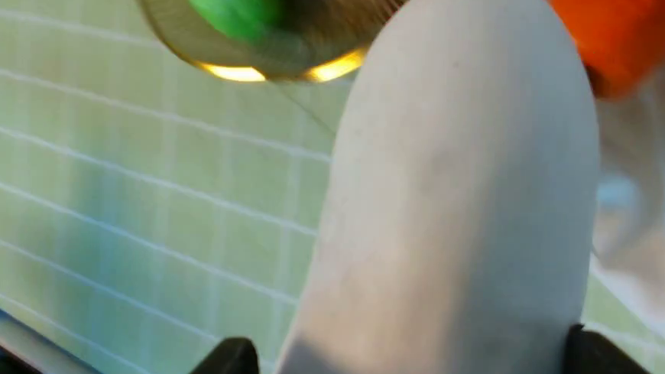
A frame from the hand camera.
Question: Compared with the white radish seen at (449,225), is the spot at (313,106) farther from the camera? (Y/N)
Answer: Y

